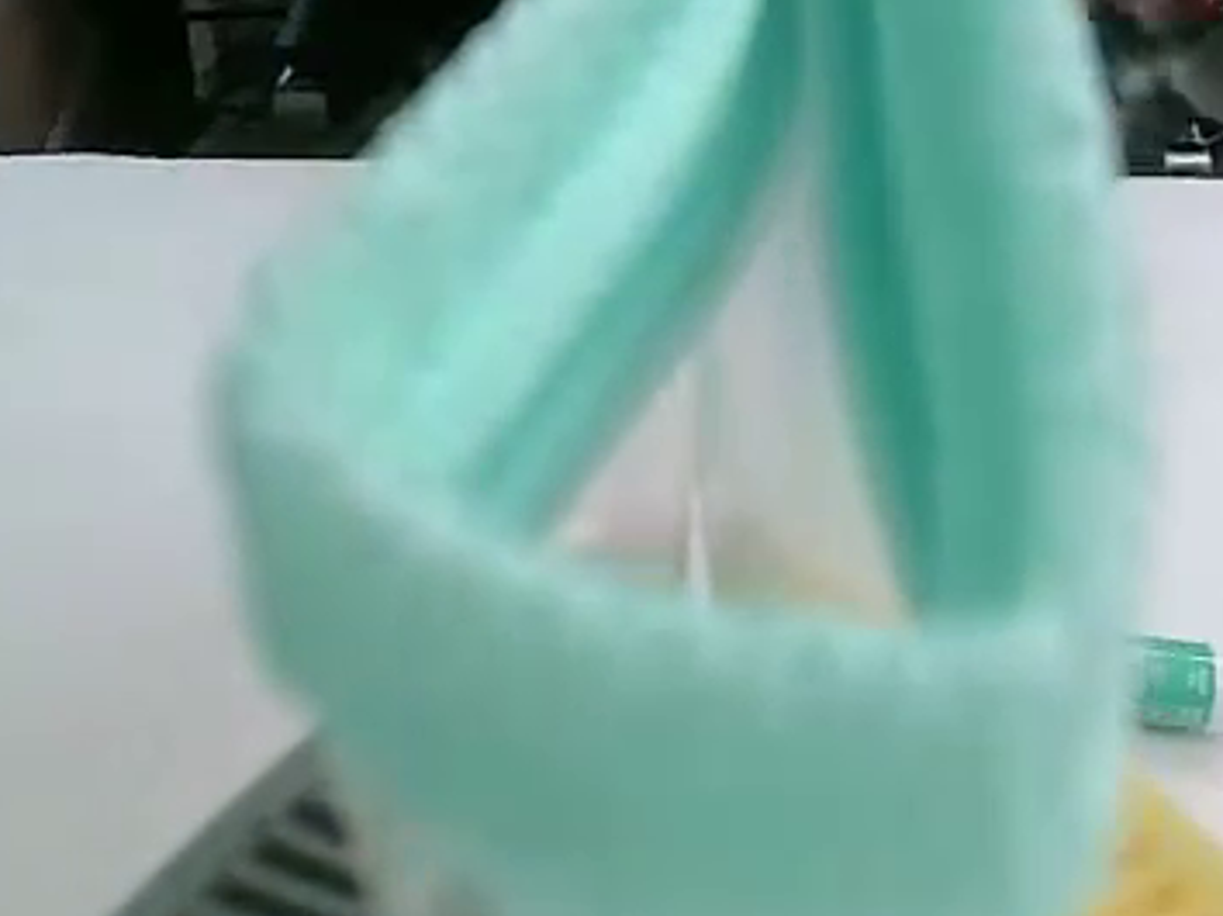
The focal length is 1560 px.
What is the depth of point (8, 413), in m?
0.424
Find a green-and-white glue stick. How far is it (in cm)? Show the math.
Pixel: (1203, 693)
Opposite edges: (1194, 734), (1203, 645)
Size in pixels = sqrt((1203 - 1194)^2 + (734 - 645)^2) = 89 px
Physical size ≈ 2.0 cm
Depth = focal length * physical size / size in pixels = 1560 * 2.0 / 89 = 35.1 cm
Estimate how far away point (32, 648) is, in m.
0.358
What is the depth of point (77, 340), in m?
0.452
